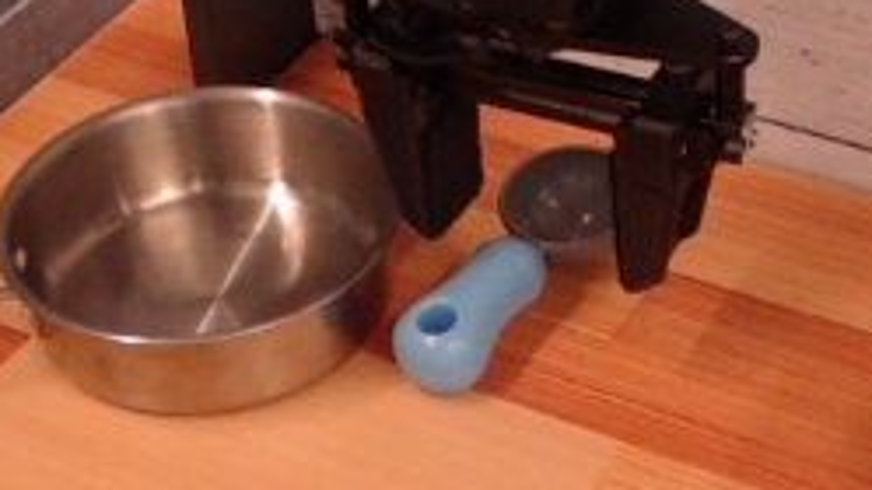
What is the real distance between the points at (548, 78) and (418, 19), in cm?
3.5
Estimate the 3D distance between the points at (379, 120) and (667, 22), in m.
0.075
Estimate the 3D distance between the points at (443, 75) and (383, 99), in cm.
1.5
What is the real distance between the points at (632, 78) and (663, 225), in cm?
3.3
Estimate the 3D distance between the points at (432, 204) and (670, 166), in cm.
7.3
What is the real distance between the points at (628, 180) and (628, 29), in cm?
3.4
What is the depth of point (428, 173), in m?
0.499
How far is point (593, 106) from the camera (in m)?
0.469
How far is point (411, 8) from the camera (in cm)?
47.8
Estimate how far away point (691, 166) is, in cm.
46.4
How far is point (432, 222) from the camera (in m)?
0.508
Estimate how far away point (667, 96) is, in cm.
45.8
